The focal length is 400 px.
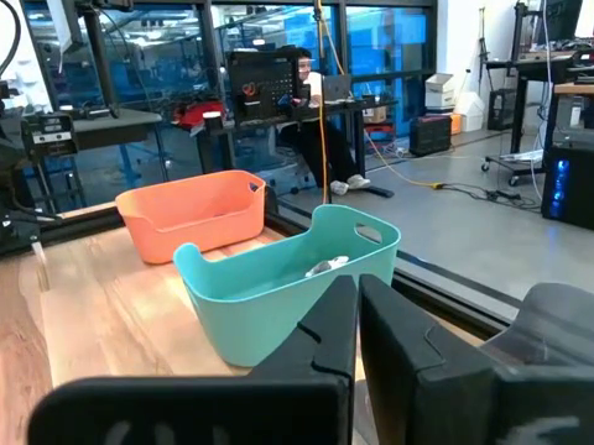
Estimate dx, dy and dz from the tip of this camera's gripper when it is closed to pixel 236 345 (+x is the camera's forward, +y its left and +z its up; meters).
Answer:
(0.226, 0.066, -0.083)

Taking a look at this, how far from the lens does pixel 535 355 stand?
0.277 metres

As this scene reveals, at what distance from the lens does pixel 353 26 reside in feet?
15.466

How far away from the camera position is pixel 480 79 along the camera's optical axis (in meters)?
5.280

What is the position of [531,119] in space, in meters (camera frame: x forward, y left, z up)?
(4.000, -2.424, 1.069)

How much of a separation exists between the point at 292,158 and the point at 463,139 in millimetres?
2571

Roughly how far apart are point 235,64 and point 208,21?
181.1 cm

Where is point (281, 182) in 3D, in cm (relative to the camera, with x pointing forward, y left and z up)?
(366.8, 13.4, 36.5)

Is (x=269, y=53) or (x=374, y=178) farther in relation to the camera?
(x=374, y=178)

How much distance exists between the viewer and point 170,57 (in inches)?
143.94

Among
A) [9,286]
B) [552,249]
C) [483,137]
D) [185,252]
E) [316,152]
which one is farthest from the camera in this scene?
[483,137]

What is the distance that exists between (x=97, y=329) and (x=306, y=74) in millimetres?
2545

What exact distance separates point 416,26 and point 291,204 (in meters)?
3.389

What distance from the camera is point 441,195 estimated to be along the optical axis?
3.225m

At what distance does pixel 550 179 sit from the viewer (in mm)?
2589

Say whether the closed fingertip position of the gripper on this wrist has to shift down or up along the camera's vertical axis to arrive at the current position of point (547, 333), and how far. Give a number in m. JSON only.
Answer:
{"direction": "down", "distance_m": 0.060}

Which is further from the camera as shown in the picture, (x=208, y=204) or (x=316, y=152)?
(x=316, y=152)

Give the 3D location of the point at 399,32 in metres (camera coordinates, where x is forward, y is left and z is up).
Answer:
(5.013, -1.298, 2.410)

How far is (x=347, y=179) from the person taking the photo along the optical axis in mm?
3484

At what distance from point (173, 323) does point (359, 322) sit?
1.247 ft

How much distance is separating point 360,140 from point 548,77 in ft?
5.015

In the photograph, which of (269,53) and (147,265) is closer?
(147,265)

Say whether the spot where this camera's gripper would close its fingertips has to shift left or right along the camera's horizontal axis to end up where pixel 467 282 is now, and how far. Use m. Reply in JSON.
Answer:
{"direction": "right", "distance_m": 0.854}

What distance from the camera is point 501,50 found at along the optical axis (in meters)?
5.183

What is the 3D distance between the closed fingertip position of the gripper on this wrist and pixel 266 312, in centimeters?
22.1

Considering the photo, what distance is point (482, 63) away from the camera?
17.061ft

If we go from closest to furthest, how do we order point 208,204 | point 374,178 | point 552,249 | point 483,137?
point 208,204 < point 552,249 < point 374,178 < point 483,137
